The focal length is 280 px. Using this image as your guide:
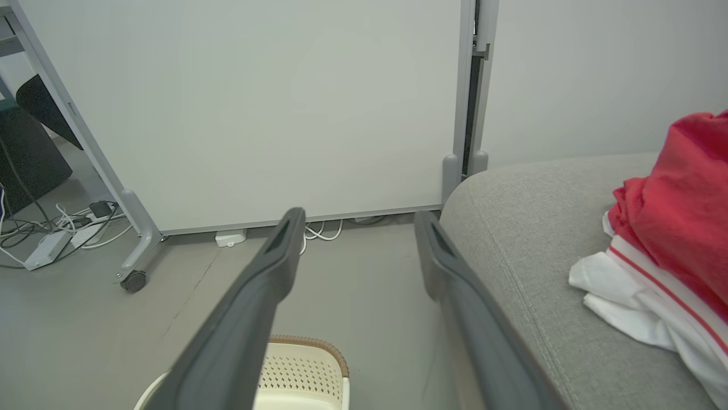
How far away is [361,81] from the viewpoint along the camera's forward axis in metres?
0.65

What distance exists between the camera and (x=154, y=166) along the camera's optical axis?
774 millimetres

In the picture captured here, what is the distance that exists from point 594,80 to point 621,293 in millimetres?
652

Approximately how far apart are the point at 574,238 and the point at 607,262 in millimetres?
73

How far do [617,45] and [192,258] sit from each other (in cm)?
127.6

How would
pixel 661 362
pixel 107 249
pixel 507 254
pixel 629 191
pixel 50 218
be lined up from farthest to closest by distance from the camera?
pixel 50 218 > pixel 107 249 > pixel 507 254 > pixel 629 191 > pixel 661 362

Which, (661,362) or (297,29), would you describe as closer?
(661,362)

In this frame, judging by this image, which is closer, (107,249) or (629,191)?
(629,191)

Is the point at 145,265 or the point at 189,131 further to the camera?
the point at 145,265

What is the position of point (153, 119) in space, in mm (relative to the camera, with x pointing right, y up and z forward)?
(-533, 214, 700)

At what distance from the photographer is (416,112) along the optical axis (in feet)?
2.26

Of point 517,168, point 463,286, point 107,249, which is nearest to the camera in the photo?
point 463,286

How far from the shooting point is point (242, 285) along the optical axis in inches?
2.98

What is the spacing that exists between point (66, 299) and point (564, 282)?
1.24m

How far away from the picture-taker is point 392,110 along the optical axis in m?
0.69

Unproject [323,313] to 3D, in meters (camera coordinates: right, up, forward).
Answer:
(-0.090, -0.265, 0.668)

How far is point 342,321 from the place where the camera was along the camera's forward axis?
2.112ft

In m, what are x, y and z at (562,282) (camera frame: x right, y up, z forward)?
(0.189, -0.075, 0.255)

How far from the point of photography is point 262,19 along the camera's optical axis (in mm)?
580

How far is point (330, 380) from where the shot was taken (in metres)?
0.47

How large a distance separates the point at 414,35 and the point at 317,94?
255 mm

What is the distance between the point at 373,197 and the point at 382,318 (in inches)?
13.38

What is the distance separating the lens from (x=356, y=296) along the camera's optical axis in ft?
2.29
